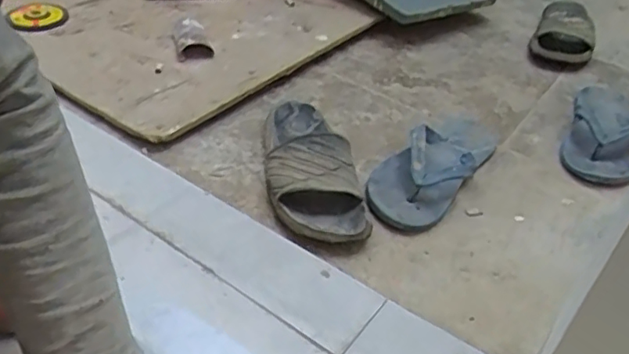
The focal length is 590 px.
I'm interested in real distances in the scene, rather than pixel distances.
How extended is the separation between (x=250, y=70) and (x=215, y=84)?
0.196ft

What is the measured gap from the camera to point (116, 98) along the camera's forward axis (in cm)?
83.5

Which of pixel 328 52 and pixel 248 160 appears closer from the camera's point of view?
pixel 248 160

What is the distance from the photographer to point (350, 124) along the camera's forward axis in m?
0.888

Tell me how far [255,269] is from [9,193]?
0.266 metres

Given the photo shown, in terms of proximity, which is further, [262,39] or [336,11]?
[336,11]

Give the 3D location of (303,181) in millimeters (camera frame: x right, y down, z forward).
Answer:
(-12, 5, 685)

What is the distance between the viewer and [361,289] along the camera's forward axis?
0.567 m

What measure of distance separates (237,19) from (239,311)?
65.8 centimetres

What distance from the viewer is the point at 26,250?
36.3cm

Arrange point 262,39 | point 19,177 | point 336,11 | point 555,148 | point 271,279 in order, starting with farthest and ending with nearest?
point 336,11
point 262,39
point 555,148
point 271,279
point 19,177

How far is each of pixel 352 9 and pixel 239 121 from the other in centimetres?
42.1

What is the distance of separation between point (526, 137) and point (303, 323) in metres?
0.524

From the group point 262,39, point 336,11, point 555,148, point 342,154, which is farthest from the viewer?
point 336,11

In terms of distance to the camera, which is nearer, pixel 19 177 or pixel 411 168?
pixel 19 177

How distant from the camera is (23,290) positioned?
368 mm

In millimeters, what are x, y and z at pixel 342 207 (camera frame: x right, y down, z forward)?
(33, 36, 697)

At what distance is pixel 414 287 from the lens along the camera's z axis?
0.633 metres

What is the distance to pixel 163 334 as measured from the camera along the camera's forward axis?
0.496 meters

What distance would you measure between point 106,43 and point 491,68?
656 millimetres

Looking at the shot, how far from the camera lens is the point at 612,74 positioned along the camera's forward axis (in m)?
1.135

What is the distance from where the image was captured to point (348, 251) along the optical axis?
26.22 inches

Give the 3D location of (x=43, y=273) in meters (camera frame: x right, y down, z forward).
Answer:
(-0.170, 0.060, 0.369)
